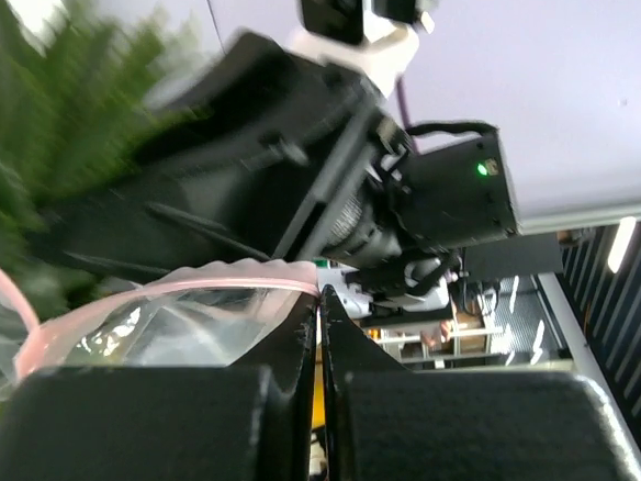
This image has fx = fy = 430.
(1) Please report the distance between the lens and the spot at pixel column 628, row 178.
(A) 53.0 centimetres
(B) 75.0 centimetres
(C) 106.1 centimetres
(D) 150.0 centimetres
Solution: (B)
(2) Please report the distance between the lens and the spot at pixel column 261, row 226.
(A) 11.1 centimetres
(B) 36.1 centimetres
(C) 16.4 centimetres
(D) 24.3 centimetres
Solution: (C)
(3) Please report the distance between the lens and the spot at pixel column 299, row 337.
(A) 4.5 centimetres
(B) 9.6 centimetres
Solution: (B)
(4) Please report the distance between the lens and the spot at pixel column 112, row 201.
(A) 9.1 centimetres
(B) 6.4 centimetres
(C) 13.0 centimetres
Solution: (C)
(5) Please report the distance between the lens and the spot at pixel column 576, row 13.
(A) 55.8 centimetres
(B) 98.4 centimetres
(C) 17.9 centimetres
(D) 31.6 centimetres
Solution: (A)
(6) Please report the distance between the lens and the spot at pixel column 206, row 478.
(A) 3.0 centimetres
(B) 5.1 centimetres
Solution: (A)
